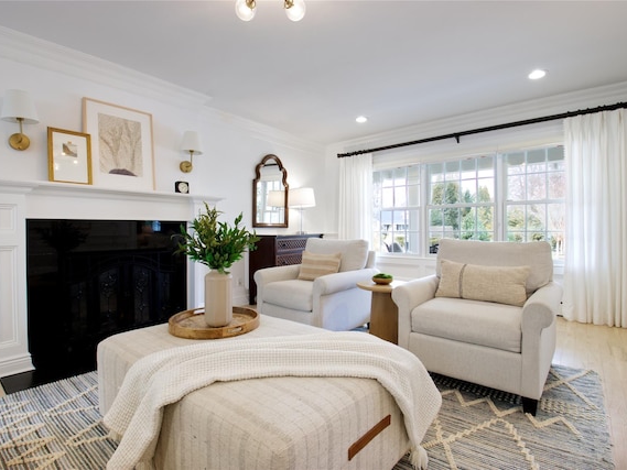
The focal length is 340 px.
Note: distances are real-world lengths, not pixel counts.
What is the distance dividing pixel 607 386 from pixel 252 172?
3989 mm

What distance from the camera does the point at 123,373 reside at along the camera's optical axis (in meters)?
1.43

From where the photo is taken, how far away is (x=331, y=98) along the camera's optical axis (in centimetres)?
378

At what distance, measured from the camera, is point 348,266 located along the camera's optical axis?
131 inches

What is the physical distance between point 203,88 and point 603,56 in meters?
3.59

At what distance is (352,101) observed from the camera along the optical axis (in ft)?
12.7

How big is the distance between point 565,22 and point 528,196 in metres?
2.13

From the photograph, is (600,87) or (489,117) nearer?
(600,87)

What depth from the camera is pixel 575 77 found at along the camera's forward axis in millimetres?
3362

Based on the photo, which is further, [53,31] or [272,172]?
[272,172]

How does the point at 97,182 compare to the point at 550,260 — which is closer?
the point at 550,260

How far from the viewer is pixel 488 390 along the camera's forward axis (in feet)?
7.02

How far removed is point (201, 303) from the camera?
3.49 metres

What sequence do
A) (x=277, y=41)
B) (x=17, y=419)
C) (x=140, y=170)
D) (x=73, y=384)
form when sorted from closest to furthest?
(x=17, y=419), (x=73, y=384), (x=277, y=41), (x=140, y=170)

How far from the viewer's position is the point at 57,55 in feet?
8.69

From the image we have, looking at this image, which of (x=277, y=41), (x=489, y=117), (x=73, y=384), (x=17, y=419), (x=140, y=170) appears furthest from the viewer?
(x=489, y=117)

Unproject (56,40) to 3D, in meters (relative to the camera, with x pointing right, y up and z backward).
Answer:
(-1.94, 1.47, -2.53)

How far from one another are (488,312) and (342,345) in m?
1.16

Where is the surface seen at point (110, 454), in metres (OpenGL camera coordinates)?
(-0.89, -0.96, -1.47)

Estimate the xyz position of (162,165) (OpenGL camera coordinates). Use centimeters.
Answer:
(-152, 70, -339)

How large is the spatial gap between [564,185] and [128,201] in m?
4.56

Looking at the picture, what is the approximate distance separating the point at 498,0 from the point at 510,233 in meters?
2.83

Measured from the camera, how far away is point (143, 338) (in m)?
1.66
